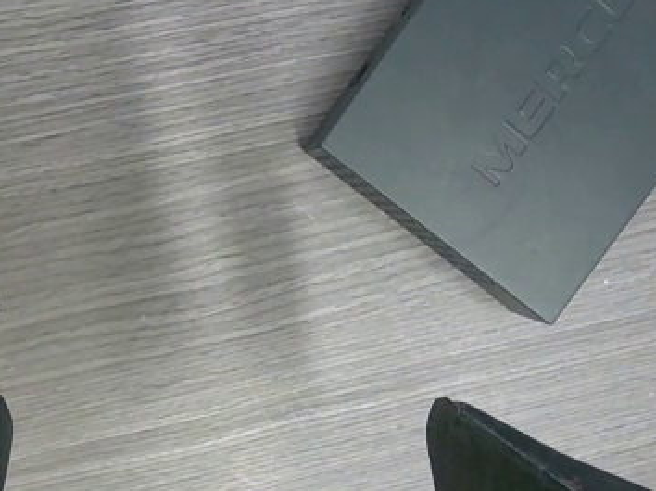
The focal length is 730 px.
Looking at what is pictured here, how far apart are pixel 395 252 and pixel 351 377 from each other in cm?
4.7

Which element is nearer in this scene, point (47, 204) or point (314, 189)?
point (47, 204)

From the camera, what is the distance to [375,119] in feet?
0.759

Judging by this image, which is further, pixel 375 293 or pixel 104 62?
pixel 375 293

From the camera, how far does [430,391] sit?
0.269m

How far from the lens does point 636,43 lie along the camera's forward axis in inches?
9.83

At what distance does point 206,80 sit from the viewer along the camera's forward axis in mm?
242

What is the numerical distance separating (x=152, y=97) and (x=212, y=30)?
0.029 meters

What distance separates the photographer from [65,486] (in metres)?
0.239

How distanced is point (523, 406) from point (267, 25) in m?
0.165

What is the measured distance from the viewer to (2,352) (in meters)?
0.232

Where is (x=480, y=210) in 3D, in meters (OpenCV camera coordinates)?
(0.048, -0.011, 0.241)

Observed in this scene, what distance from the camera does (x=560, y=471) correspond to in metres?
0.103

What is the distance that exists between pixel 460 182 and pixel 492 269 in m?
0.030

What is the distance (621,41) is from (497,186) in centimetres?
5.9

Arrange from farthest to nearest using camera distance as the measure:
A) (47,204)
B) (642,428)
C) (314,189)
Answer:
1. (642,428)
2. (314,189)
3. (47,204)

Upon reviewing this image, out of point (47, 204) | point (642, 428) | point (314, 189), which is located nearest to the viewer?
point (47, 204)

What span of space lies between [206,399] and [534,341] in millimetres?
122

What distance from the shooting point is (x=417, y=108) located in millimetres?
234

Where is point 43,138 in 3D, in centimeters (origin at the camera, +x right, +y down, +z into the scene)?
(-9.2, -3.5, 23.1)

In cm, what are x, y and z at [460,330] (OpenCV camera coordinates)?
(4.7, 3.1, 27.0)

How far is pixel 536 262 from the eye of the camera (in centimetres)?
24.7

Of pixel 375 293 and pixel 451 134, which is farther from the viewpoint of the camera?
pixel 375 293
